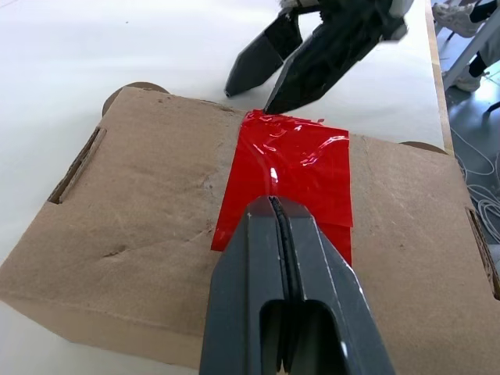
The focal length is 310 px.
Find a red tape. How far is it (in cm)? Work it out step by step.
Pixel: (301, 155)
Opposite edges: (228, 179), (350, 191)
Span in the image = sqrt((350 - 228)**2 + (191 - 179)**2) = 123 px
Physical span ~ 4.4 cm
Depth = focal length * physical span / span in the image = 310 * 4.4 / 123 = 11.1 cm
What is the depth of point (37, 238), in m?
0.093
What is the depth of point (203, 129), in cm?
13.2
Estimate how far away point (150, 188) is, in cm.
11.1
